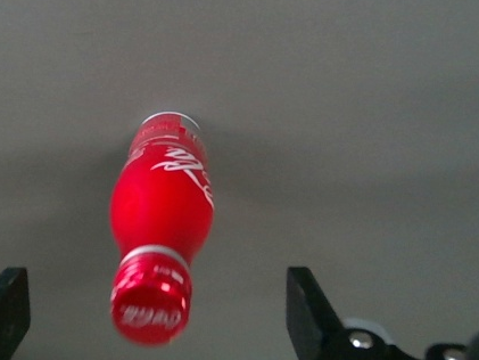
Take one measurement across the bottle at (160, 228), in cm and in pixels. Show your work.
Physical size ≈ 4.0 cm
Edge pixels: (112, 228), (209, 228)
Size in pixels = 209 - 112 = 97 px
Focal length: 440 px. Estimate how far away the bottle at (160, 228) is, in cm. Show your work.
Distance = focal length · physical size / size in pixels = 440 · 4.0 / 97 = 18.1 cm
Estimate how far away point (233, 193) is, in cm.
32.2
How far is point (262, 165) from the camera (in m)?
0.317
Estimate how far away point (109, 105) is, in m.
0.305
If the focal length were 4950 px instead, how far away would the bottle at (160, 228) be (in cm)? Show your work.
Distance = focal length · physical size / size in pixels = 4950 · 4.0 / 97 = 204.1 cm
